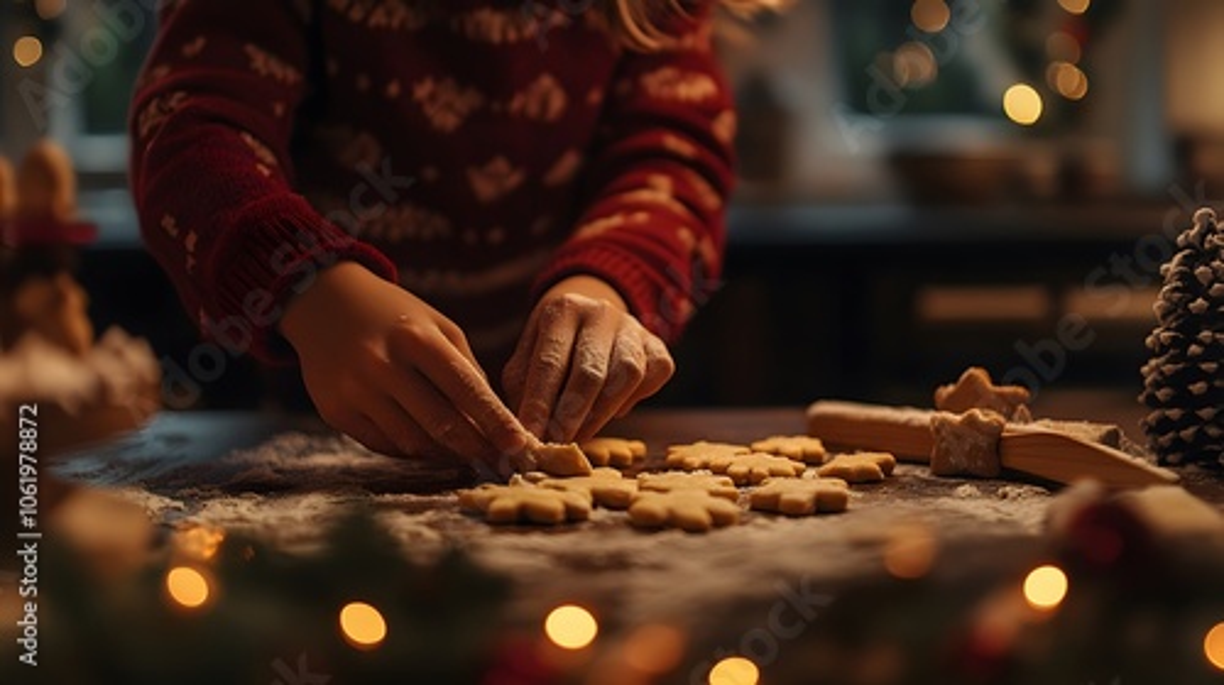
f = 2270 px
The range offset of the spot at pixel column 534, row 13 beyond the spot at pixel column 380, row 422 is 0.37 meters.
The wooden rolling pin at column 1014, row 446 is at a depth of 1.24 meters.
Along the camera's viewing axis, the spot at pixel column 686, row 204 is 1.58 meters out.
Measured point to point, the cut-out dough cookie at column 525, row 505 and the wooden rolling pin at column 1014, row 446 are 0.29 meters apart.
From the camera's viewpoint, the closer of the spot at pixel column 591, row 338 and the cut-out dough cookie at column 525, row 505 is the cut-out dough cookie at column 525, row 505.
